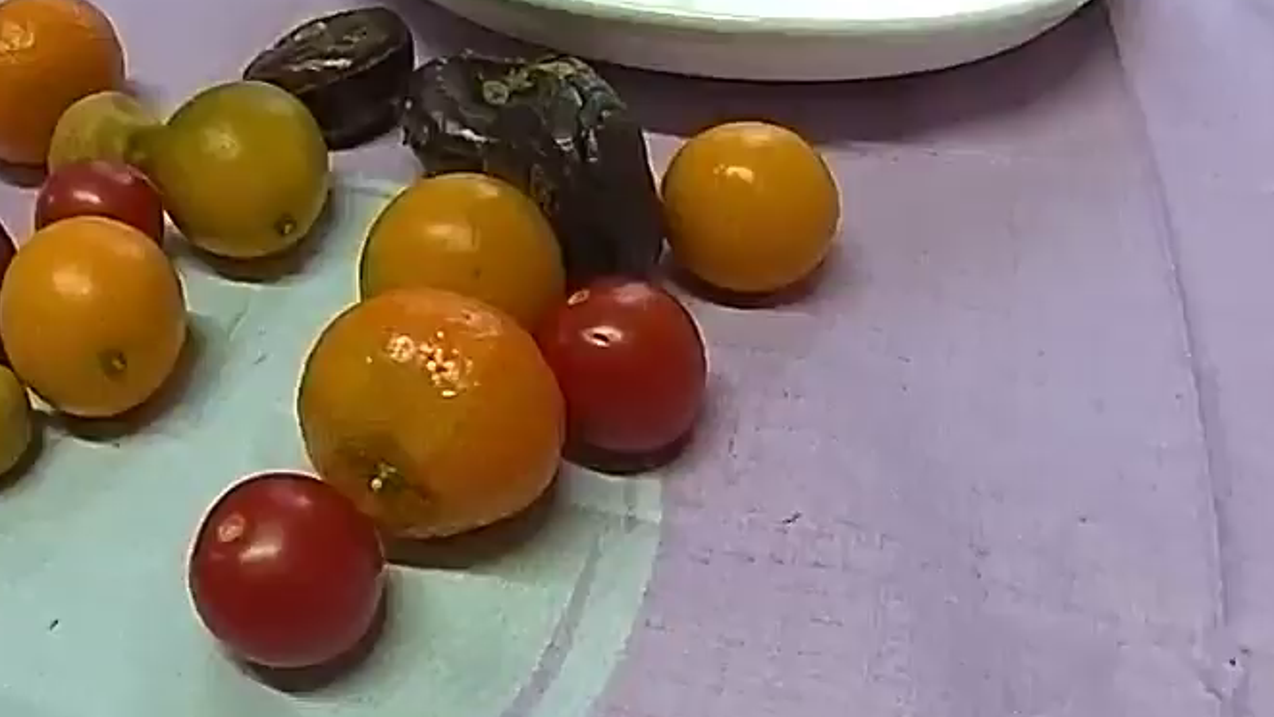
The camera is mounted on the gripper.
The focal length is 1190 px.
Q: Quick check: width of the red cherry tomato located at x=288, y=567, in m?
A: 0.029 m.
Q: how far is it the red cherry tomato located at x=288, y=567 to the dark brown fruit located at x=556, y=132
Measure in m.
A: 0.096 m.
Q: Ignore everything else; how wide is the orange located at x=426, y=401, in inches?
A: 1.6 in.
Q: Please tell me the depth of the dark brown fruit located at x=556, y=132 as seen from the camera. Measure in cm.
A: 21.6 cm.
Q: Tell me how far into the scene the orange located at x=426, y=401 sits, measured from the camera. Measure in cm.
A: 17.8 cm.
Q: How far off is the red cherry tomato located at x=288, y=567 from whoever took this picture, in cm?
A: 17.1 cm.
